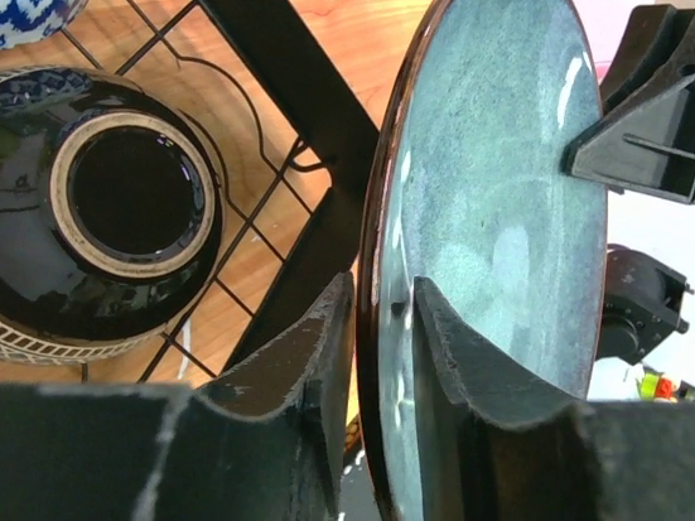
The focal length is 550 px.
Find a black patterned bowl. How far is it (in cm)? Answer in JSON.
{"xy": [49, 204], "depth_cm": 15.4}
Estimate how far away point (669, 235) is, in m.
0.741
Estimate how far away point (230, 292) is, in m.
0.265
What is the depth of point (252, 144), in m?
0.294
